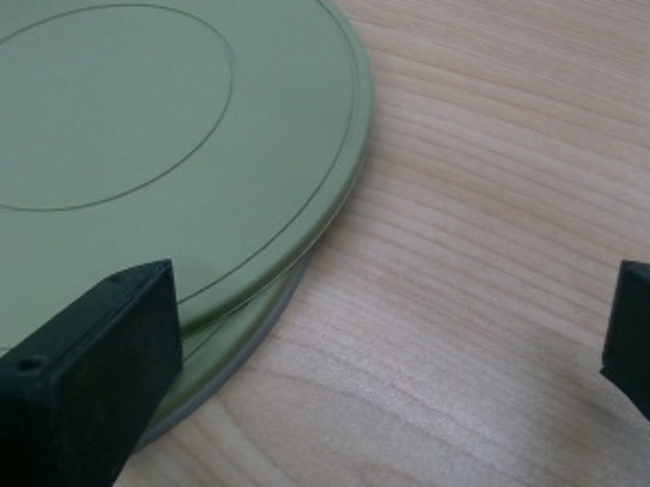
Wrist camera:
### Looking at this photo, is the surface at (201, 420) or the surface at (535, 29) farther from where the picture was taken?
surface at (535, 29)

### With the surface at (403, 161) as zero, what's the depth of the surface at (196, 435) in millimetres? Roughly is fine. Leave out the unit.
-34

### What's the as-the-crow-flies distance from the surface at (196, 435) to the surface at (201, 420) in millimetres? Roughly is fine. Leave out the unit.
3

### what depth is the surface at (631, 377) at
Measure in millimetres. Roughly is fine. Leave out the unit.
76

